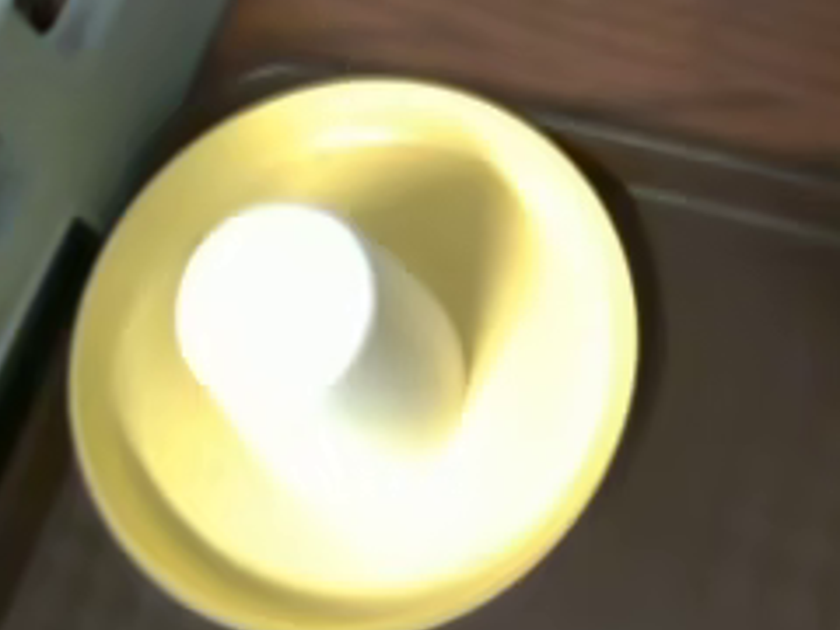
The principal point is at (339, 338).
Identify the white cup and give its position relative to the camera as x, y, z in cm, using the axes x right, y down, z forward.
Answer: (-0.4, 0.5, 29.1)
